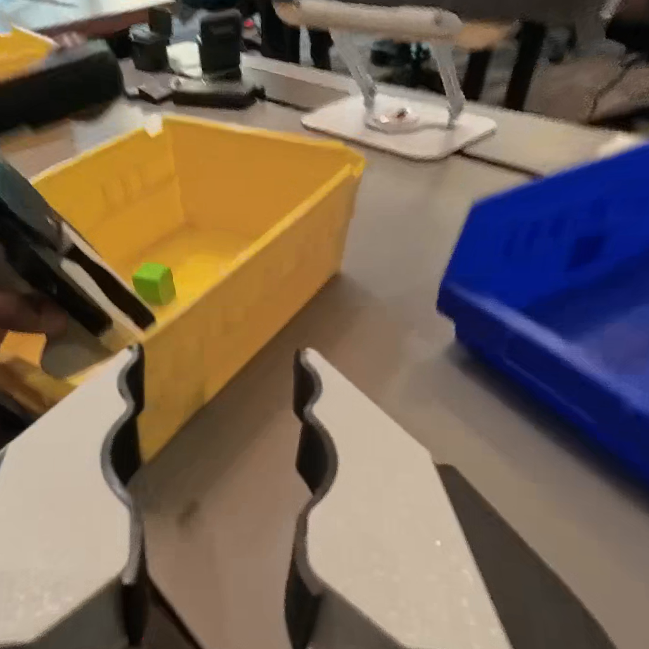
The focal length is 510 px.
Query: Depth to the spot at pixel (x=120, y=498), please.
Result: The camera is 7.5 centimeters from the spot at pixel (x=120, y=498).
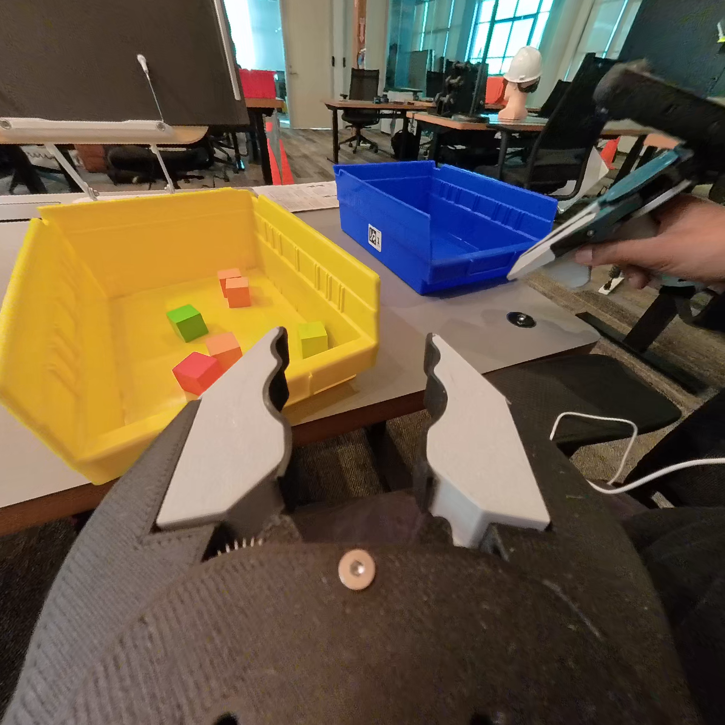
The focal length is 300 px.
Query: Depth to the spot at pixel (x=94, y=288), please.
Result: The camera is 33.4 centimeters from the spot at pixel (x=94, y=288).
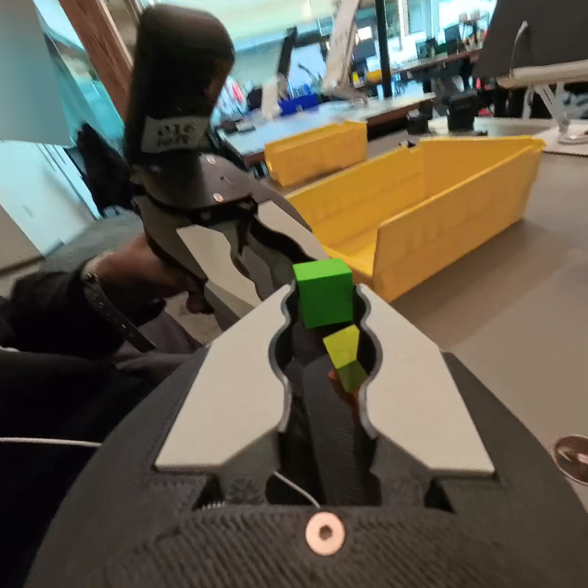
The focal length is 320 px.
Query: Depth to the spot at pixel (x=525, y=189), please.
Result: The camera is 39.4 centimeters from the spot at pixel (x=525, y=189).
